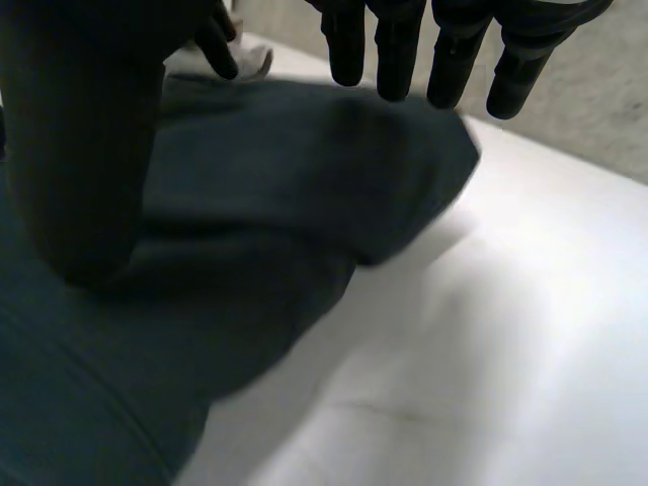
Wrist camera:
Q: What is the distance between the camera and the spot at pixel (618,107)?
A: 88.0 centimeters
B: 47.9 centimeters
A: B: 47.9 centimeters
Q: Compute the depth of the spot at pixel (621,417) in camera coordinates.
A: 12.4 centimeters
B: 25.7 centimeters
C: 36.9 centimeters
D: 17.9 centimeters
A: D: 17.9 centimeters
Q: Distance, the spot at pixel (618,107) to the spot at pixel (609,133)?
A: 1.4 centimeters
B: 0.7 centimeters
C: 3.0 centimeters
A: C: 3.0 centimeters
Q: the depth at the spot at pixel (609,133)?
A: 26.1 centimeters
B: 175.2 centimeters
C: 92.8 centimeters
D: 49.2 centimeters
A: D: 49.2 centimeters
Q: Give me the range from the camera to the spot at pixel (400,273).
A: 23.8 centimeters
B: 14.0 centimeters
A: A: 23.8 centimeters
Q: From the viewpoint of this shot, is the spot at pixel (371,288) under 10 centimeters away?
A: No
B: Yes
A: A: No
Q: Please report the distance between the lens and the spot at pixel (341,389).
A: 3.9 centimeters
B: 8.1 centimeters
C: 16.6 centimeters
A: C: 16.6 centimeters
